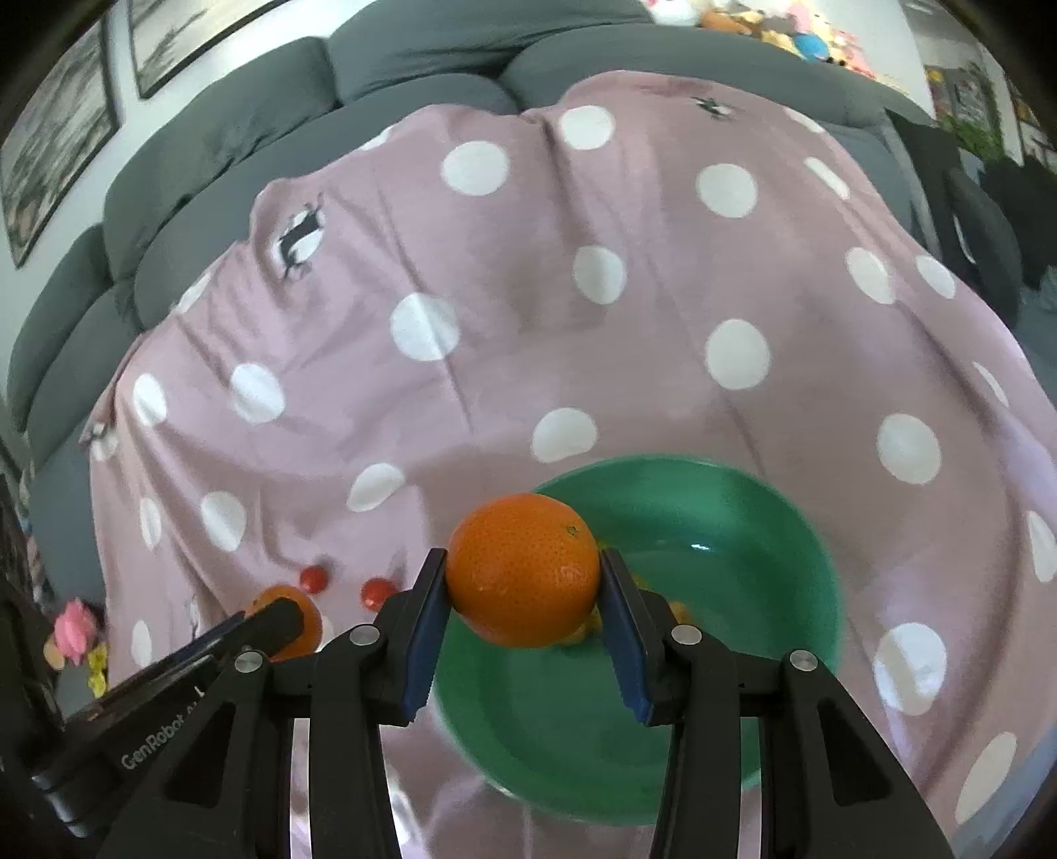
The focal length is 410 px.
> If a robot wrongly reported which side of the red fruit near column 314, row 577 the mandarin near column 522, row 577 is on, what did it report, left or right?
Left.
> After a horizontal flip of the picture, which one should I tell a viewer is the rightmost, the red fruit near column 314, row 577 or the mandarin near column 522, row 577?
The red fruit.
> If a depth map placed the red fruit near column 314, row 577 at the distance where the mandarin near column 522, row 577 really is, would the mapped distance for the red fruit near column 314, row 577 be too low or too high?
Too low.
